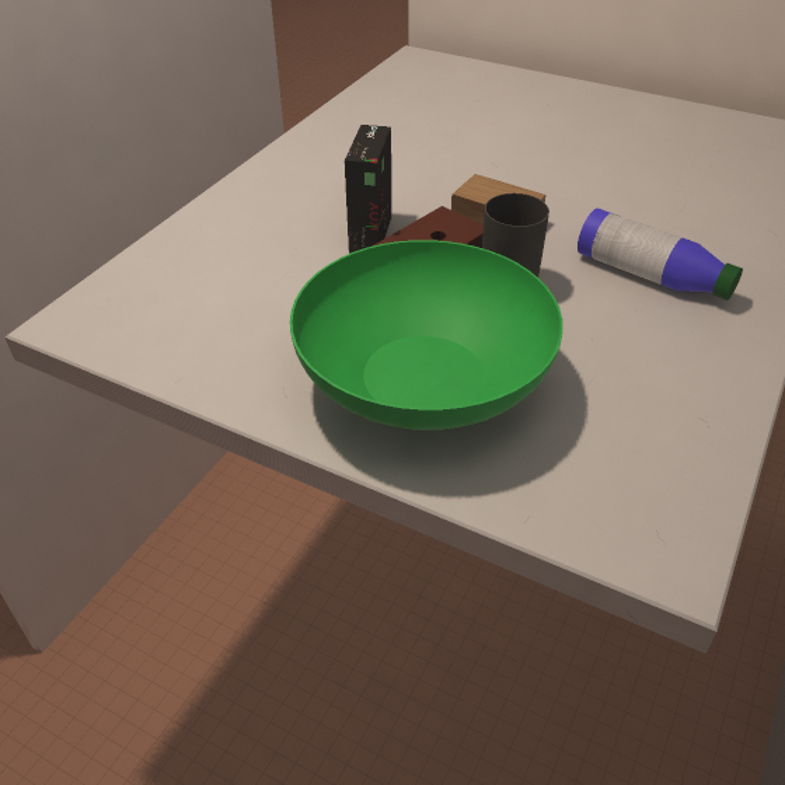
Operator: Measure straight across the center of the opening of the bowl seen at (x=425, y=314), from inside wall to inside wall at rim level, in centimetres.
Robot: 20.0
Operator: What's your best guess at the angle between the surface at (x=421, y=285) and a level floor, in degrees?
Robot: 47
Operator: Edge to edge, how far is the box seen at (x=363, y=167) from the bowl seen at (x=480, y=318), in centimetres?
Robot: 8.0
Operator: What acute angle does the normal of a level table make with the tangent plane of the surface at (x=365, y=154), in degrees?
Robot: 88
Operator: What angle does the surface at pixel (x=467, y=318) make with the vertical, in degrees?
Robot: 55
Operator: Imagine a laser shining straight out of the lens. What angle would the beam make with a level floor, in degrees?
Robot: 43
